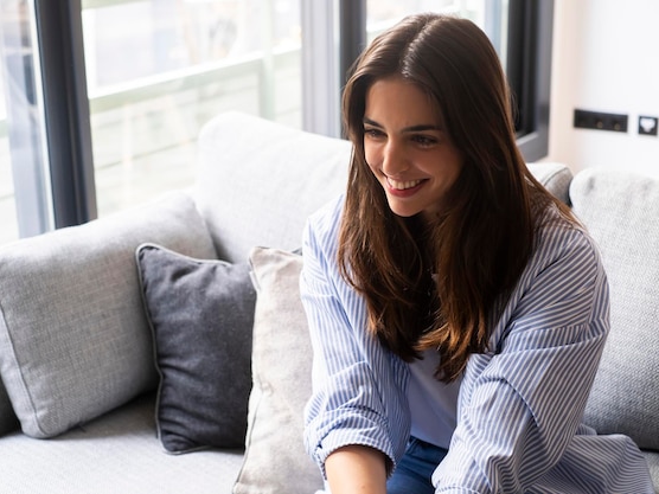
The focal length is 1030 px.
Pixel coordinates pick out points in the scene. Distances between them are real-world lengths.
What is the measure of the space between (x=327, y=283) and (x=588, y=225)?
521mm

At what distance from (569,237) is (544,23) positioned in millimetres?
2524

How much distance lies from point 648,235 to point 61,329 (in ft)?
3.39

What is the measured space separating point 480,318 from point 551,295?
107 mm

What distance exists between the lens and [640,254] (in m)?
1.72

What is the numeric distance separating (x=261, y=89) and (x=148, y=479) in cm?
145

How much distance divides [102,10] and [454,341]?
53.4 inches

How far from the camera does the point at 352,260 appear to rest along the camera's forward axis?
1.52m

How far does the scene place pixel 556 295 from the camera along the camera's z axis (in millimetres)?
1369

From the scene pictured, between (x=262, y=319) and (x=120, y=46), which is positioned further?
(x=120, y=46)

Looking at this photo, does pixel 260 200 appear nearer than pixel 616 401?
No

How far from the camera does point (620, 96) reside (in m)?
3.67

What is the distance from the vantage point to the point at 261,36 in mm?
2865

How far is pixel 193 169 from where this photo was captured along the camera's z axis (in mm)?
2800

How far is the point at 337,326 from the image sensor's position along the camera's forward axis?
1546mm

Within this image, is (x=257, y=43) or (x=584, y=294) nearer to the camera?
(x=584, y=294)

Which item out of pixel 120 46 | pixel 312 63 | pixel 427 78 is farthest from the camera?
pixel 312 63

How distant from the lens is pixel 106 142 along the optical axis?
250 centimetres

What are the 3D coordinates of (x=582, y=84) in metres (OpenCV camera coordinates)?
(0.92, -0.59, 3.76)

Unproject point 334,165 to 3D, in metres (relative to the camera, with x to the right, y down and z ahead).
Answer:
(0.01, -0.16, 2.02)

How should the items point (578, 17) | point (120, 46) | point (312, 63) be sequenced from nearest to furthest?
point (120, 46) < point (312, 63) < point (578, 17)

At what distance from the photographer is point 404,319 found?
1.50 metres

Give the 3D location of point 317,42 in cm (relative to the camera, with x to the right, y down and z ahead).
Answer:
(-4, -59, 295)
